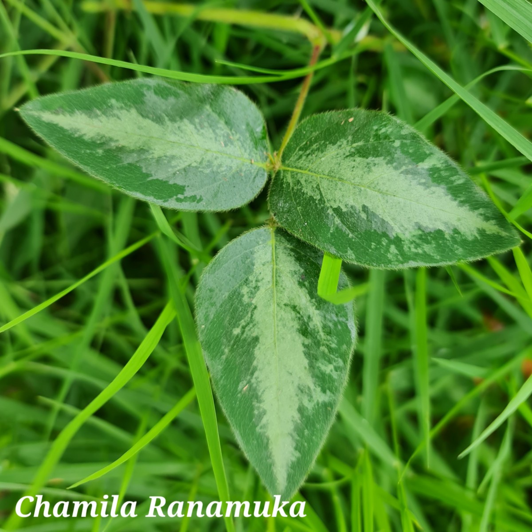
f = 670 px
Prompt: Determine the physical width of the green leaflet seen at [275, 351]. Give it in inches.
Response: 1.2 in

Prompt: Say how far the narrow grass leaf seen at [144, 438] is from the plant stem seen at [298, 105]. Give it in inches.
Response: 3.5 in

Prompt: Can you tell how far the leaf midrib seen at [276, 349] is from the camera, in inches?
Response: 5.3 in

